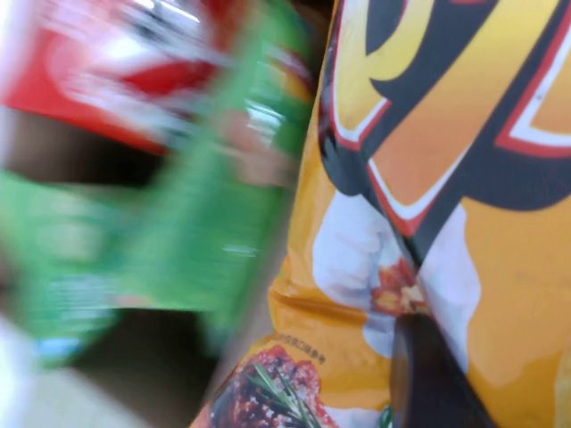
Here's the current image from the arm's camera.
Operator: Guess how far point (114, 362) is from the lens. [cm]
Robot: 38.3 cm
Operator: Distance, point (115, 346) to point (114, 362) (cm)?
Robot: 1.1 cm
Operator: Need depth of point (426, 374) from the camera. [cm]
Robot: 8.6 cm
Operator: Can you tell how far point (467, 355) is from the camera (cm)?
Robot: 9.0 cm
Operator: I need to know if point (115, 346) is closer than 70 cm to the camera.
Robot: yes
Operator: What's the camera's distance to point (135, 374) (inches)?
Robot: 14.9 in
